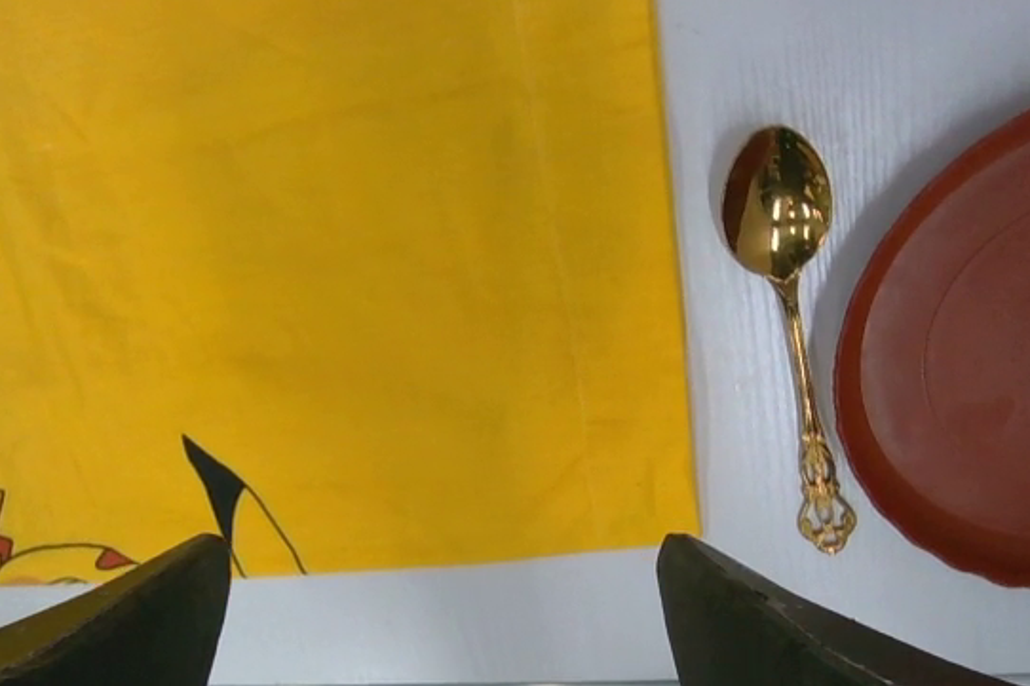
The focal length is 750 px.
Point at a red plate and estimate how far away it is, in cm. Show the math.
Pixel: (951, 358)
Endpoints: (951, 164), (951, 563)
Apparent size = 563 - 164 = 399 px
Actual size ≈ 14.2 cm
Depth = focal length · actual size / apparent size = 750 · 14.2 / 399 = 26.7 cm
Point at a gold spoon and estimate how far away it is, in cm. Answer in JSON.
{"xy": [778, 187], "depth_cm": 23.3}
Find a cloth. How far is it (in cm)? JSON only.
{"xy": [293, 265], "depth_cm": 29.8}
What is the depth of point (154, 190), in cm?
29.9
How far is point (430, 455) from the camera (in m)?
0.317
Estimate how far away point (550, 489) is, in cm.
31.1
